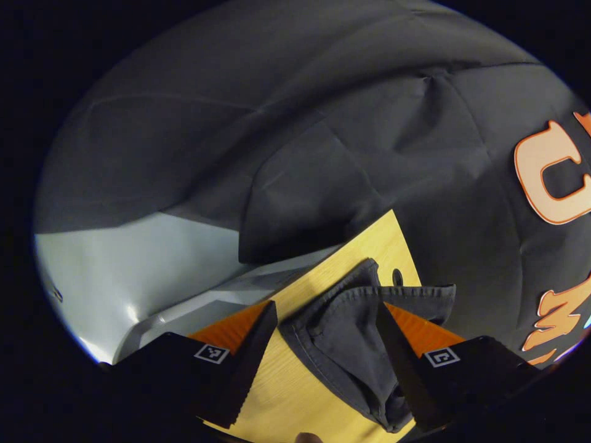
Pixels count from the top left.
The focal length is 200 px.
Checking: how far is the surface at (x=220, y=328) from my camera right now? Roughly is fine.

It's about 10 cm away.

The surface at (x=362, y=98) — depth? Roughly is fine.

The camera is 38 cm from the surface at (x=362, y=98).

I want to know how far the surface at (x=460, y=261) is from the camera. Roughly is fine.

42 cm from the camera.

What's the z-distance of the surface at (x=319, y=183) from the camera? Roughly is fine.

Somewhere near 61 cm.

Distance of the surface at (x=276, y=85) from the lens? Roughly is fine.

27 cm or so.

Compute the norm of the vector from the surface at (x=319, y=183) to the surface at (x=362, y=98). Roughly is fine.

I get 32 cm.

